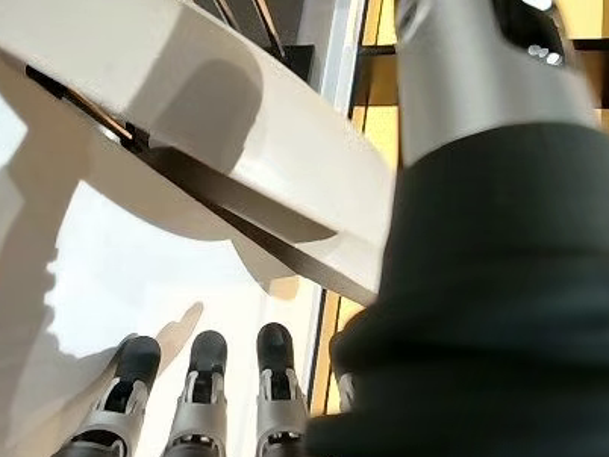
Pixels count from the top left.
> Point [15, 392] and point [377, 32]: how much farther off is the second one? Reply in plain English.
Point [377, 32] sits 42.4 centimetres further back.
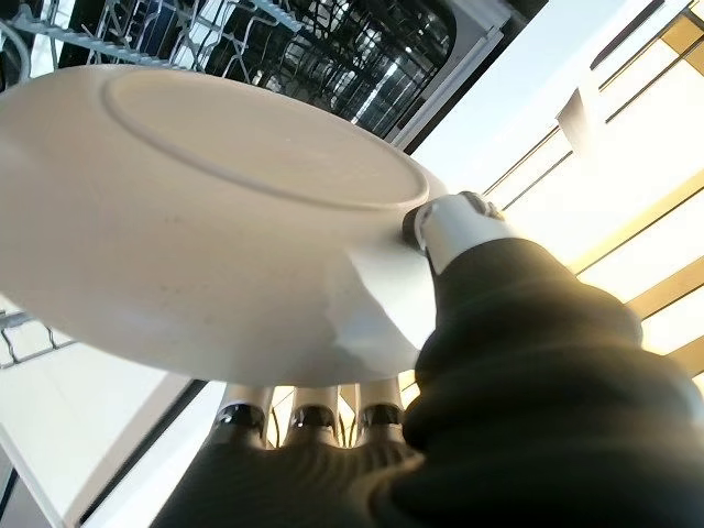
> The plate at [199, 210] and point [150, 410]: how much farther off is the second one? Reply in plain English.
Point [150, 410] sits 39.9 centimetres further back.
